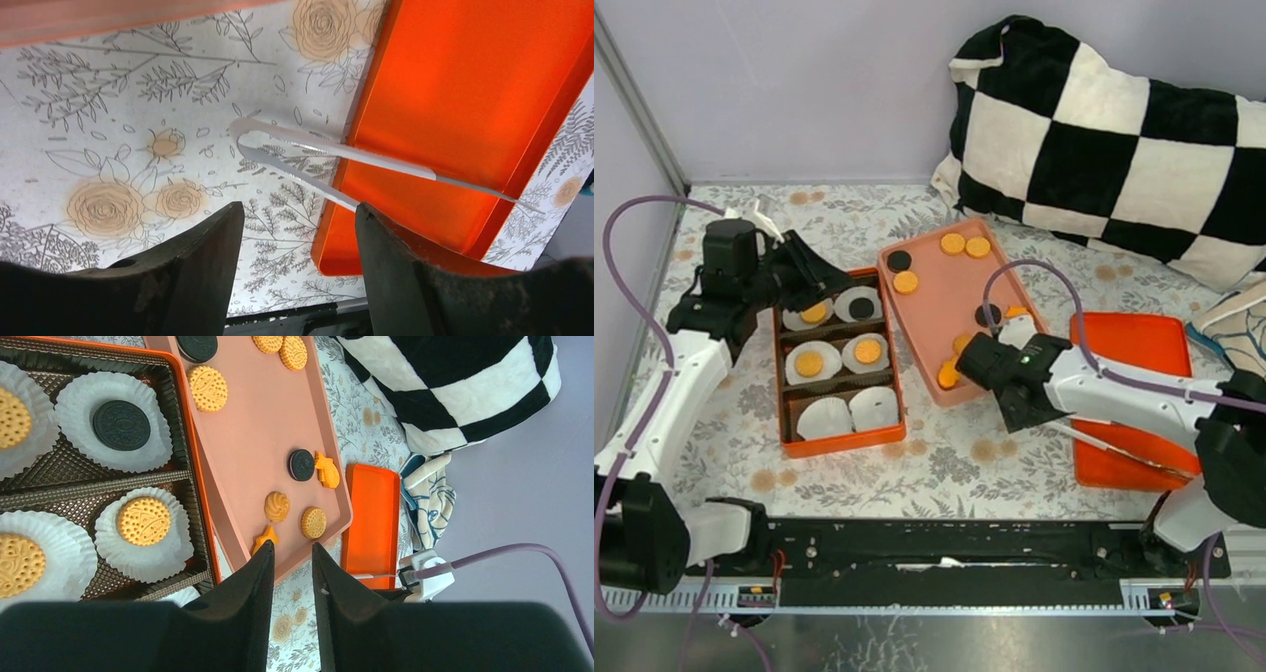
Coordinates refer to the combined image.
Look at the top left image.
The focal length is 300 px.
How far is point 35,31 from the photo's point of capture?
5.36 inches

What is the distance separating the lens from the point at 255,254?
236 millimetres

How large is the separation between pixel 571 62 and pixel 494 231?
0.169m

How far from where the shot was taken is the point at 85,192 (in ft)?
0.570

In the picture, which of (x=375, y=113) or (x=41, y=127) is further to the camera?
(x=375, y=113)

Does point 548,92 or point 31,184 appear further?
point 548,92

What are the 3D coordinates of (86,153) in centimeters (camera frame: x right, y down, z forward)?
(-11.8, -1.0, 16.5)

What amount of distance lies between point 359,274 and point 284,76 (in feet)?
0.598

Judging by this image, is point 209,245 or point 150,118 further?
point 150,118

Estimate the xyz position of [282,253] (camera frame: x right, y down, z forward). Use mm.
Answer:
(-14, 67, 245)

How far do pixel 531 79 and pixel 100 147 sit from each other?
325 millimetres

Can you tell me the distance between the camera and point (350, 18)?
18.3cm

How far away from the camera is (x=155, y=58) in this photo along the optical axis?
158 millimetres

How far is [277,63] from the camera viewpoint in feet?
0.589

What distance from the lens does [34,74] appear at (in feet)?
0.470

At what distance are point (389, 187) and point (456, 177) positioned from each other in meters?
0.073

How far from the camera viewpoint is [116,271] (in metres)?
0.068
